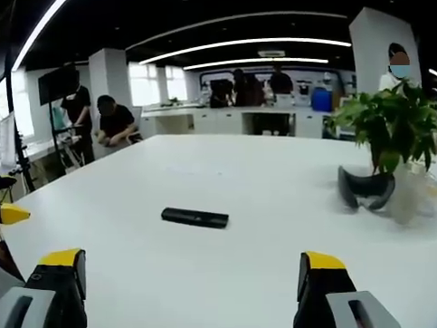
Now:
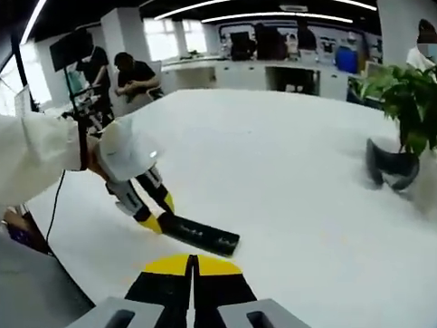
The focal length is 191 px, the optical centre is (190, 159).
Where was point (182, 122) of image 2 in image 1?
[159, 165]
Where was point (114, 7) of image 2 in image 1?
[102, 47]
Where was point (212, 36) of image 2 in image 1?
[192, 84]
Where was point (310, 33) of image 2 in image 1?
[287, 77]
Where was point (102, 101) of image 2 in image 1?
[83, 142]
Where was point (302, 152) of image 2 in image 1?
[277, 188]
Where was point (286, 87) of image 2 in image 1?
[262, 132]
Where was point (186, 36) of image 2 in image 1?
[168, 83]
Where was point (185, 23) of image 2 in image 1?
[167, 69]
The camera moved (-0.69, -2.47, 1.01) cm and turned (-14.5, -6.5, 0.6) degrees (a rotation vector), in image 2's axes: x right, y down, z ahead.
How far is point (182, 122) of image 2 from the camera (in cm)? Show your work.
Match in image 1: (159, 165)
Lens distortion: small
Without the rotation = (159, 165) rotated by (14.5, 6.5, -0.6) degrees = (180, 116)
Parallax in y = 116 - 122 = -6 px, too small to triangulate
Depth by eye ≈ 72.9 cm
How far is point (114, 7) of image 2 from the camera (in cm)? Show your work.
Match in image 1: (102, 47)
Lens distortion: too large to triangulate
Depth by eye ≈ 260.4 cm
